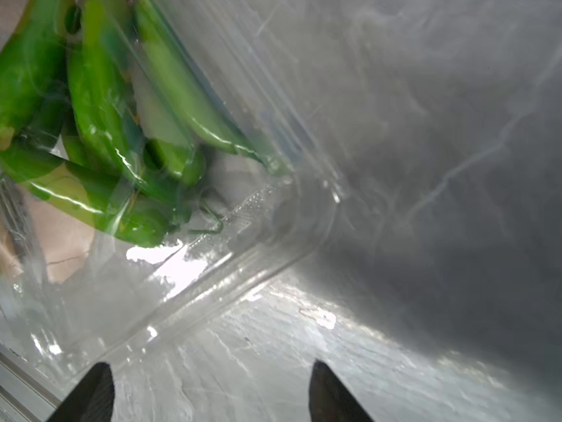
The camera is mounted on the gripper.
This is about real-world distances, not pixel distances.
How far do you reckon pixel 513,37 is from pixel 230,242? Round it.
about 13 centimeters
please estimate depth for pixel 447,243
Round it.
about 14 centimeters
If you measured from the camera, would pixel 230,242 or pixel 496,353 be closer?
pixel 496,353
